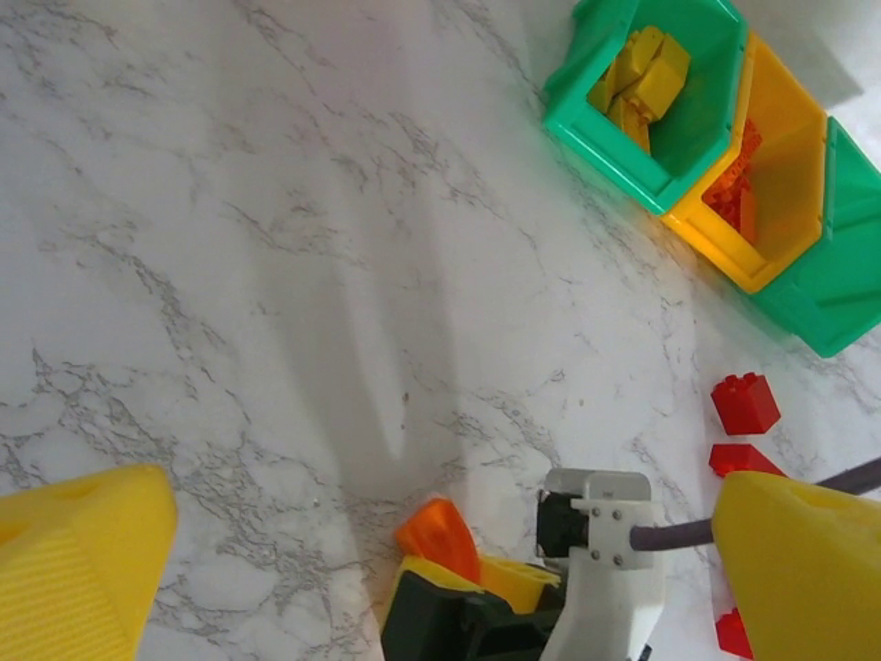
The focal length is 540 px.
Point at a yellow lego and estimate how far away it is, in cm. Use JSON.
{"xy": [655, 90], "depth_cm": 42.5}
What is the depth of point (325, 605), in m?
0.264
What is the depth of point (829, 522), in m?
0.072
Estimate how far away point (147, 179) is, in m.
0.261
